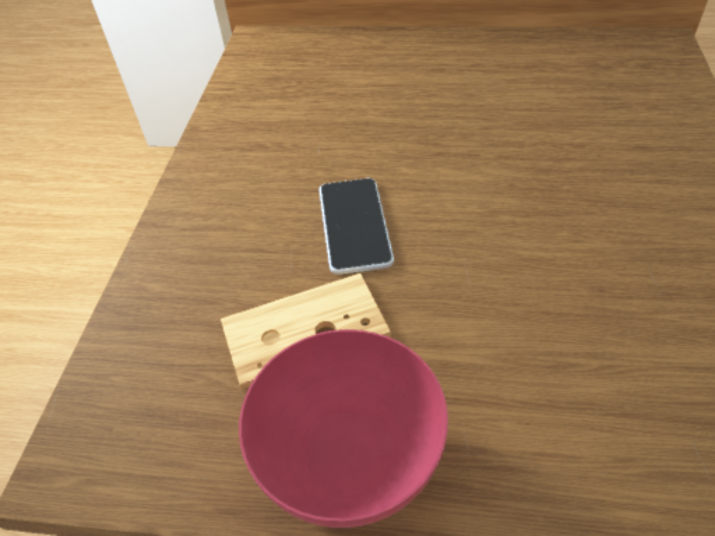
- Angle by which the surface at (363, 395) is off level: 38°
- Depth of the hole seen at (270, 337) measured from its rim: 0.6 cm
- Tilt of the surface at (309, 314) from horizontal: 0°
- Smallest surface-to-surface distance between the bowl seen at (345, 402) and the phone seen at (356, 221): 13.7 cm
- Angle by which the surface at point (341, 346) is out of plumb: 15°
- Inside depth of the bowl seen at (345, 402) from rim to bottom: 6.8 cm
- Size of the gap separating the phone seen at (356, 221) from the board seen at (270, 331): 0.9 cm
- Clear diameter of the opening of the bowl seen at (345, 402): 16.5 cm
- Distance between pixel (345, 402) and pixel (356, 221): 24.3 cm
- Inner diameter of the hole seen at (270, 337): 2.0 cm
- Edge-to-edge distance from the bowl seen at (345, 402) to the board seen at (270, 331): 3.7 cm
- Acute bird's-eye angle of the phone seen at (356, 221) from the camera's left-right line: 83°
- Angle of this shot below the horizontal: 49°
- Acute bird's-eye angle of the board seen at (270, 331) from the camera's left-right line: 21°
